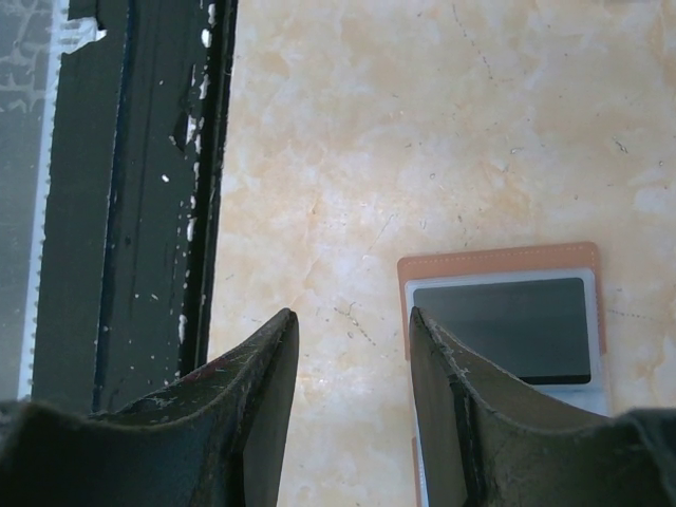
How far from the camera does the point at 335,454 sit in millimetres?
268

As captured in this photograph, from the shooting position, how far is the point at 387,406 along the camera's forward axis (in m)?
0.260

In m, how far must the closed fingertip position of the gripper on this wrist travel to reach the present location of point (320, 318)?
0.127

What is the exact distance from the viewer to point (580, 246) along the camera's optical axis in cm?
23.1

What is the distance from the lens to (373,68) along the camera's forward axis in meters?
0.269

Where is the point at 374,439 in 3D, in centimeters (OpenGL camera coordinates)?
(2.1, -10.8, -26.1)

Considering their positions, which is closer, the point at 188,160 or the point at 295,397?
the point at 295,397

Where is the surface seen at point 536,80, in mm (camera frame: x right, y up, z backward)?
(107, 93, -240)

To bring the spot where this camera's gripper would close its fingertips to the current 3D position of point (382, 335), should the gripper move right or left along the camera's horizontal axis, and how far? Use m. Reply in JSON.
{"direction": "right", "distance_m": 0.021}

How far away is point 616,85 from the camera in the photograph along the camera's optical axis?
0.747 feet

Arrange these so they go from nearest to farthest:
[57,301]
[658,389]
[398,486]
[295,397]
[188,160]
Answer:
[658,389]
[398,486]
[295,397]
[188,160]
[57,301]

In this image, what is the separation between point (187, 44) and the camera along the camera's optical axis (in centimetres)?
30.7

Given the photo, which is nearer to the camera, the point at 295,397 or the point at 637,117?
the point at 637,117

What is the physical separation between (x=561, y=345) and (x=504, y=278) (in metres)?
0.044

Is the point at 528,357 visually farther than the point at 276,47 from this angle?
No

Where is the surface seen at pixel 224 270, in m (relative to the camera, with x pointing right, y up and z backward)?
(-0.071, -0.011, -0.295)

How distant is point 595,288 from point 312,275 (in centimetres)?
15.6

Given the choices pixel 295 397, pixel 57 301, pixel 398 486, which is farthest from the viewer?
pixel 57 301

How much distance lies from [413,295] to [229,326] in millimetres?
121

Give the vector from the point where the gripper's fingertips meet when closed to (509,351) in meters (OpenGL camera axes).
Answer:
(0.083, -0.029, -0.081)

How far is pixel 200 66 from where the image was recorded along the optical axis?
11.97 inches

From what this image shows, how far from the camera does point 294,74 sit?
284mm

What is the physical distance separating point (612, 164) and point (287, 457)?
0.812ft

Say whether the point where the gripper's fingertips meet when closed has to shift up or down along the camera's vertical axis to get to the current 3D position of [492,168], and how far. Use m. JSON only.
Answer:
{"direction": "up", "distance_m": 0.068}

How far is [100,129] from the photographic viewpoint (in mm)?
319

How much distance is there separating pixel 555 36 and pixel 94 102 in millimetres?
295

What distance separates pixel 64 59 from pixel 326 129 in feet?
0.662
